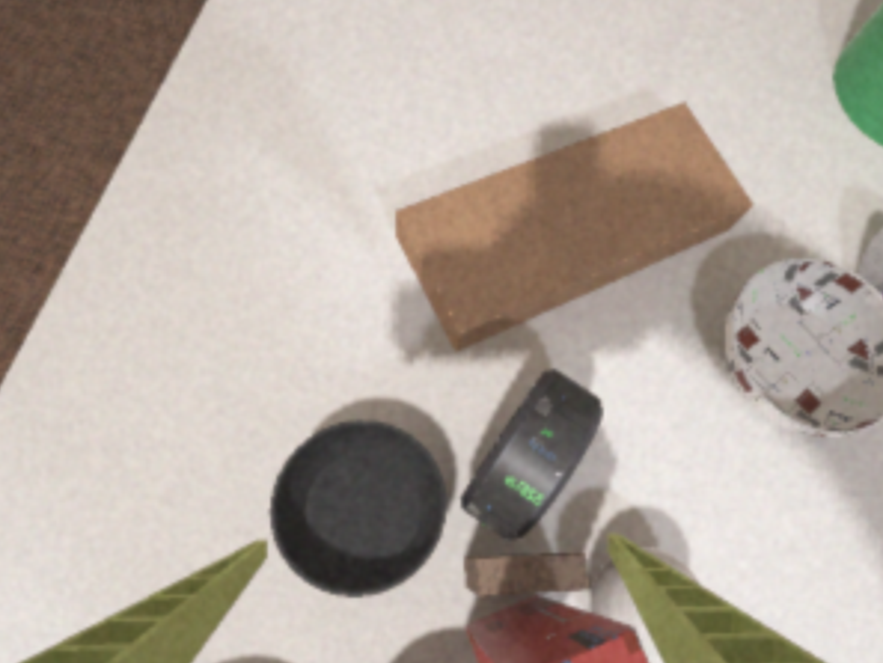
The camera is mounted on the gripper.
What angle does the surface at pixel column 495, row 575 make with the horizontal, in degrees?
1
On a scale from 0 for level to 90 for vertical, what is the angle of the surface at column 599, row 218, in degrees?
0
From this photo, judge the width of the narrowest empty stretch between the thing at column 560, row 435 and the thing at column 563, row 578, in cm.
0.7
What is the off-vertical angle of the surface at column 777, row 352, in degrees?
90
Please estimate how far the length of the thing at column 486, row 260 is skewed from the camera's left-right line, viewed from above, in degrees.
26
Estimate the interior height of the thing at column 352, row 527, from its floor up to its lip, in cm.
2.6
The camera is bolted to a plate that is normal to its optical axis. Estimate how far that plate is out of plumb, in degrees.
68
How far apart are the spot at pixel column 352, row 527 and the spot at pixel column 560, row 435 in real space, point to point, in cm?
12.9
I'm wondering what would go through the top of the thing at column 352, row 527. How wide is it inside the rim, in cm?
8.2
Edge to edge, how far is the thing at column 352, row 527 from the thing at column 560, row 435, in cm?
0.7
